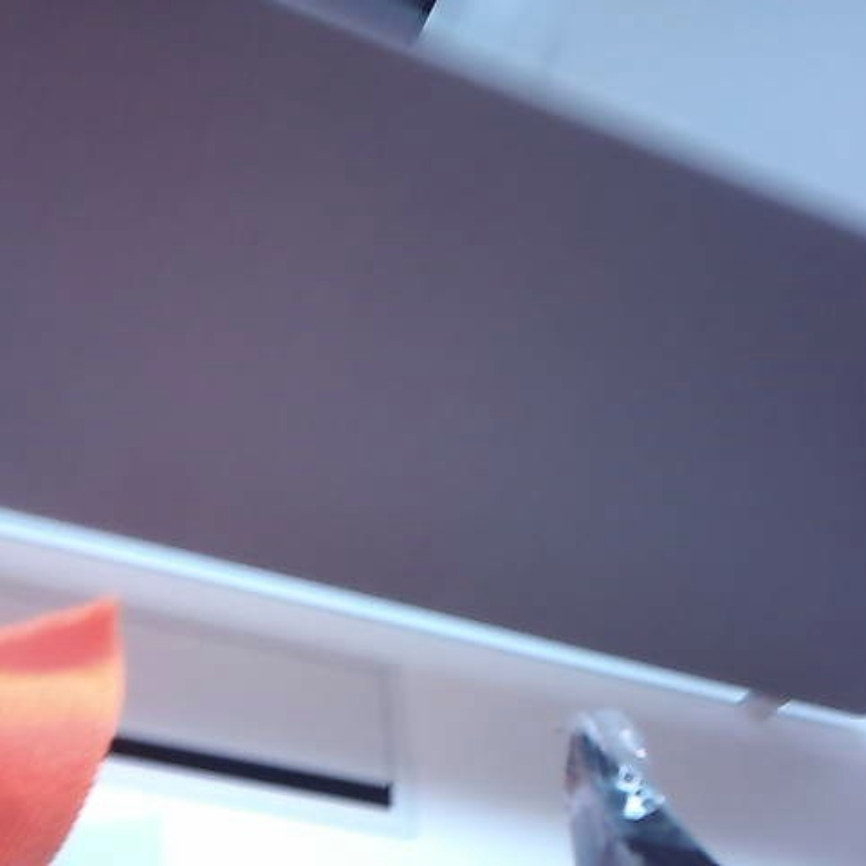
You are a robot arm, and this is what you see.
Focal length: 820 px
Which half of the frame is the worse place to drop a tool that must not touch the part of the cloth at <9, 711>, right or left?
left
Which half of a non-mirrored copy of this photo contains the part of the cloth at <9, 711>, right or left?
left
